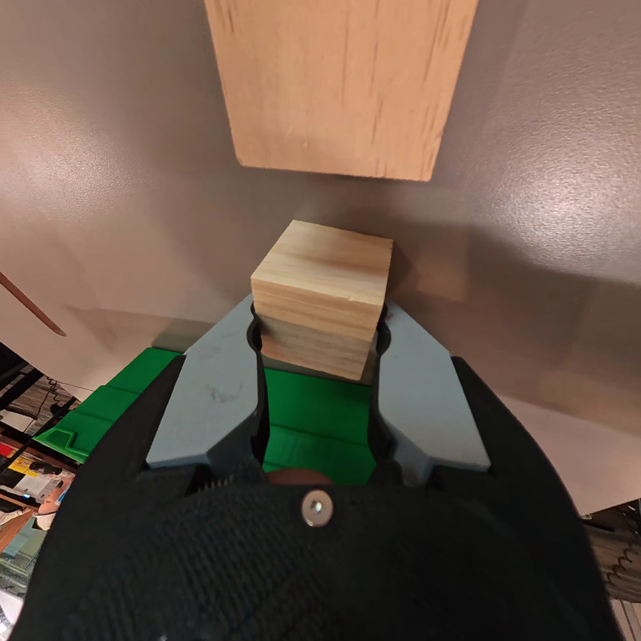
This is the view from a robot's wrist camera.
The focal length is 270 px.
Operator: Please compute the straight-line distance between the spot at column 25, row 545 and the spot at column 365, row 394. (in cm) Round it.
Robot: roughly 780 centimeters
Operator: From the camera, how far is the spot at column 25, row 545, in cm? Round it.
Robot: roughly 466 centimeters
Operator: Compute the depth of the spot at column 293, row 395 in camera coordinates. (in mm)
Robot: roughly 214 millimeters
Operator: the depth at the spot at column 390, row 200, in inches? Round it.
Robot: roughly 5 inches
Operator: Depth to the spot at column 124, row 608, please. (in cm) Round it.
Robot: roughly 4 centimeters
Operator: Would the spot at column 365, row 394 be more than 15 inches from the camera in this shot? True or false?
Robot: false
